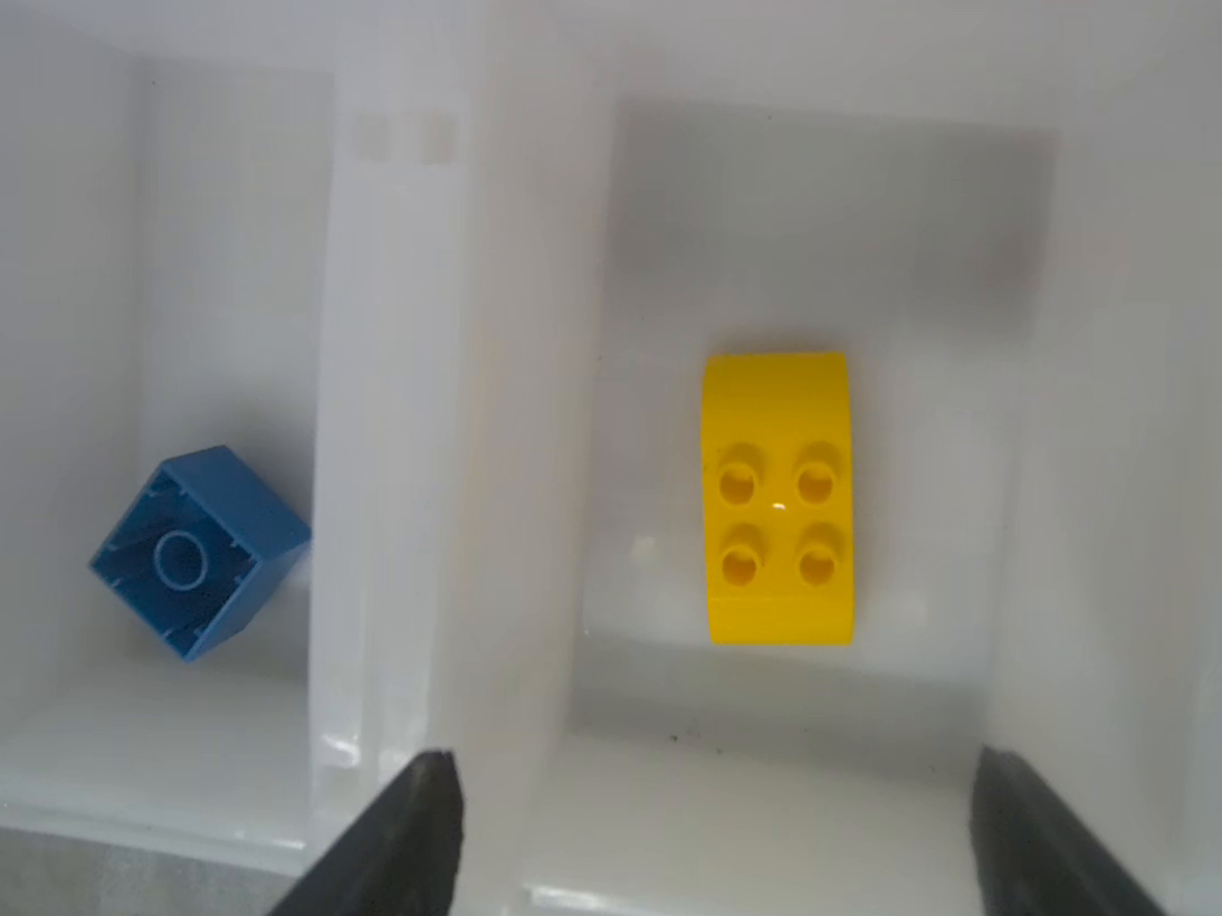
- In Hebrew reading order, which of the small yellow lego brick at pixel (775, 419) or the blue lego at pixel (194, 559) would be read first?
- The small yellow lego brick.
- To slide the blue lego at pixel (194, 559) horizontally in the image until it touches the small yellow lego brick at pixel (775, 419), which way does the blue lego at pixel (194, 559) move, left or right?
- Right.
